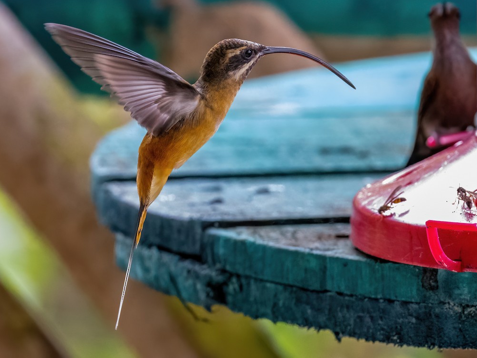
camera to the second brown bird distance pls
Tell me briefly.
It's roughly 54.7cm from the lens.

